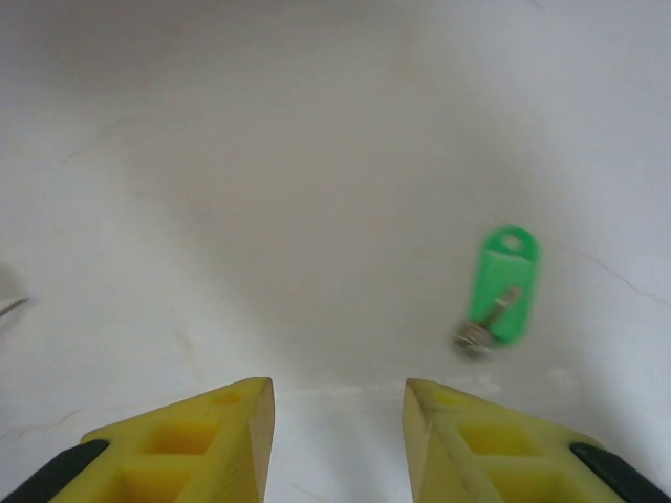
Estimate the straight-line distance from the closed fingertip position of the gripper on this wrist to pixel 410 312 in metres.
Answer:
0.085

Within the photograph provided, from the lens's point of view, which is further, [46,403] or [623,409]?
[46,403]

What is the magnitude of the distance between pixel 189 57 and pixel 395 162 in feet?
0.345

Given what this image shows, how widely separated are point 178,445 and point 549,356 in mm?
144

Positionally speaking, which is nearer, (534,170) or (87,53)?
(534,170)

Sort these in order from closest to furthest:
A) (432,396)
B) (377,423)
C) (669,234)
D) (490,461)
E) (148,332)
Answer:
(490,461), (432,396), (669,234), (377,423), (148,332)

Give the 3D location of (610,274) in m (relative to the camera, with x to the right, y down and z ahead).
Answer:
(0.105, 0.009, 0.154)

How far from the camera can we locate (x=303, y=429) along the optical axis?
0.621 ft

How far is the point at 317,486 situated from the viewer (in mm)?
191

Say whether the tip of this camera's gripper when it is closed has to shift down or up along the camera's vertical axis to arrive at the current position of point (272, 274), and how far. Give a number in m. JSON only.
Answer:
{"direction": "up", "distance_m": 0.023}

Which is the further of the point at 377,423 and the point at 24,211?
the point at 24,211

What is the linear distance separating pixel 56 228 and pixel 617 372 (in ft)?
0.866

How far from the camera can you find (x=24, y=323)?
0.725 ft

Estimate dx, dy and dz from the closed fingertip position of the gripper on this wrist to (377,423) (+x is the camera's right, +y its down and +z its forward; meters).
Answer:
(0.018, 0.042, 0.087)

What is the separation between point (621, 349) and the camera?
6.14 inches

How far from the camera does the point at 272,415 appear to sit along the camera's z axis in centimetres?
9.5

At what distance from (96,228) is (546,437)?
0.690 ft

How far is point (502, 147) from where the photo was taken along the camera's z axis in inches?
6.26

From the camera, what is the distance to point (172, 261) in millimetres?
197

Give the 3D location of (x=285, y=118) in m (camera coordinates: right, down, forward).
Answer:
(-0.021, -0.057, 0.177)

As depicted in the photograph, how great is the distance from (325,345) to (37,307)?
15.9cm

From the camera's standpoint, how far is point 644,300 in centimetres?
15.3

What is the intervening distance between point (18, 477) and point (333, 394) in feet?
0.646

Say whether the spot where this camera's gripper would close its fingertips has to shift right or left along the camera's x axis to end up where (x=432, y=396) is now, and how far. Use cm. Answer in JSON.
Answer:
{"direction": "right", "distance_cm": 1.8}

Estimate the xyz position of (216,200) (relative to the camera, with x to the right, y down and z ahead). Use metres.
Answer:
(-0.054, -0.023, 0.188)

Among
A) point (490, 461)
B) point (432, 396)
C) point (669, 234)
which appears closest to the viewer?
point (490, 461)

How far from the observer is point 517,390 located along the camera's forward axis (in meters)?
0.166
